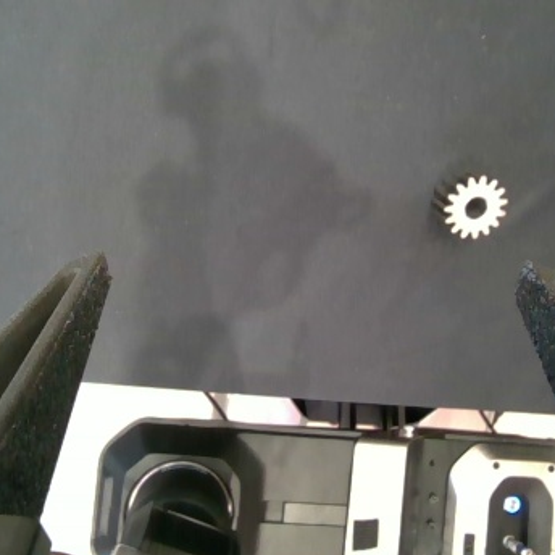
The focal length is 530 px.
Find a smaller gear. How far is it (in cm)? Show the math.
Location: (471, 210)
Endpoints: (444, 219), (503, 197)
Span in pixels = sqrt((503 - 444)^2 + (219 - 197)^2) = 63 px
Physical span ≈ 4.1 cm
Distance = focal length * physical span / span in pixels = 530 * 4.1 / 63 = 34.5 cm
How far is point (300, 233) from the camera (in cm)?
36.8
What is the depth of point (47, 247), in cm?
35.9
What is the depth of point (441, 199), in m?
0.36
